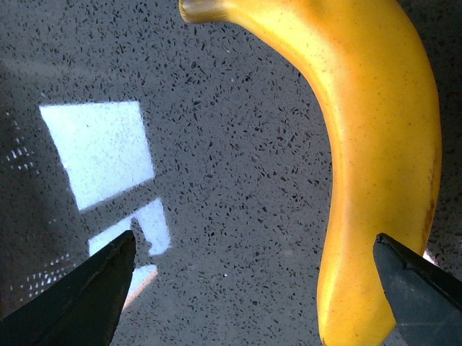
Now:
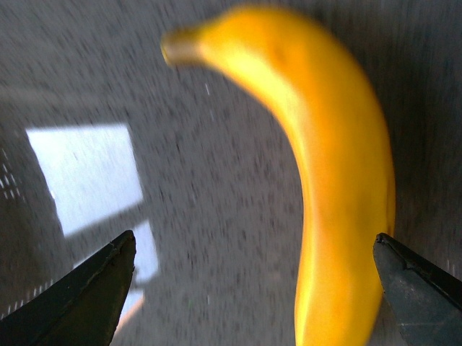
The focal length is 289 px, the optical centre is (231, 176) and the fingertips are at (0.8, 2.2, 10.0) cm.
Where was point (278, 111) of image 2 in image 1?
[309, 73]
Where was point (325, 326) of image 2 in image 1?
[352, 308]
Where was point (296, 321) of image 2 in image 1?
[319, 303]
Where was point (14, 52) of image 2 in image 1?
[22, 15]
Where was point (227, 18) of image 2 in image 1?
out of view
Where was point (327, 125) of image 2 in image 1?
[368, 87]
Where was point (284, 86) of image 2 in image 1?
[319, 42]
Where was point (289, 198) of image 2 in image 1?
[316, 171]
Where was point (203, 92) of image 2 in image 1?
[224, 53]
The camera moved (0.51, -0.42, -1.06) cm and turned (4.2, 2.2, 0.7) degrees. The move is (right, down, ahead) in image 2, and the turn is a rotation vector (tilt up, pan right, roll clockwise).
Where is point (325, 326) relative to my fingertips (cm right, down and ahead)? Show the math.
Match in image 1: (352, 308)
Lens distortion: small
Without the rotation = (352, 308) rotated by (-4.2, -2.2, -0.7) degrees = (345, 331)
Disparity in x = 345 - 325 = 20 px
Pixels from centre = 345 - 231 = 114 px
Depth = (focal length * move right - pixels from centre * move ahead) / disparity = (289 * 0.51 - 114 * (-1.06)) / 20 = (147.39 - (-120.84)) / 20 = 268.23 / 20 = 13.4 cm
Right of the camera ~ 4.5 cm
Down from the camera ~ 7.1 cm
Offset = (right, down, depth) - fingertips = (4.5, 7.1, 13.4) - (0.8, 2.2, 10.0) = (3.7, 4.9, 3.4) cm
Would closing now pinch that exact spot? no
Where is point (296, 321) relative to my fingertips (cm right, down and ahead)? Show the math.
Match in image 1: (319, 303)
Lens distortion: small
Without the rotation = (319, 303) rotated by (-4.2, -2.2, -0.7) degrees = (312, 326)
Disparity in x = 312 - 296 = 16 px
Pixels from centre = 312 - 231 = 81 px
Depth = (focal length * move right - pixels from centre * move ahead) / disparity = (289 * 0.51 - 81 * (-1.06)) / 16 = (147.39 - (-85.86)) / 16 = 233.25 / 16 = 14.6 cm
Right of the camera = (x - centre x) * depth / focal length = (296 - 231) * 14.6 / 289 = 3.3 cm
Down from the camera = (y - centre y) * depth / focal length = (321 - 176) * 14.6 / 289 = 7.3 cm
Offset = (right, down, depth) - fingertips = (3.3, 7.3, 14.6) - (0.8, 2.2, 10.0) = (2.5, 5.1, 4.6) cm
Would closing now pinch that exact spot? no
